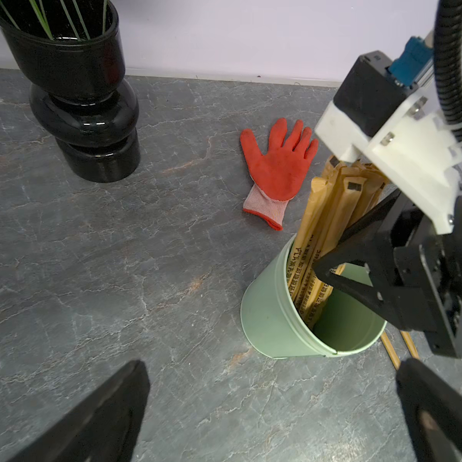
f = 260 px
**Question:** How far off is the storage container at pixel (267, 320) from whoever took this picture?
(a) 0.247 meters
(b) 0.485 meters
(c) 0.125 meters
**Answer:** (a) 0.247 meters

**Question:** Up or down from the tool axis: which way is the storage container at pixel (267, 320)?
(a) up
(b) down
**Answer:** (b) down

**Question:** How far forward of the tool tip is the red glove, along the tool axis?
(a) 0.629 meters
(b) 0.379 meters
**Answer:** (b) 0.379 meters

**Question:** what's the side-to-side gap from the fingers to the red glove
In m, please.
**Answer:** right: 0.016 meters

